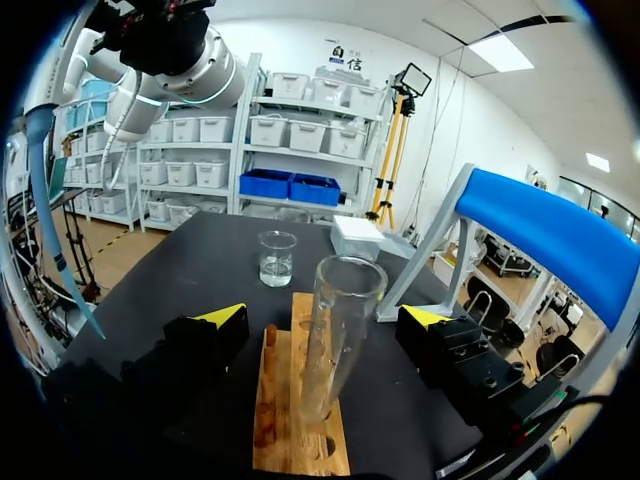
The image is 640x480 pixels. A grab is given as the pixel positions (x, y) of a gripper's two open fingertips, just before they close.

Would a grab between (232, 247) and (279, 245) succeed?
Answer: No

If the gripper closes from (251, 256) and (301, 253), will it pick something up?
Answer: Yes

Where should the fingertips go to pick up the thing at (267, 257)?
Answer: [[252, 252], [300, 256]]

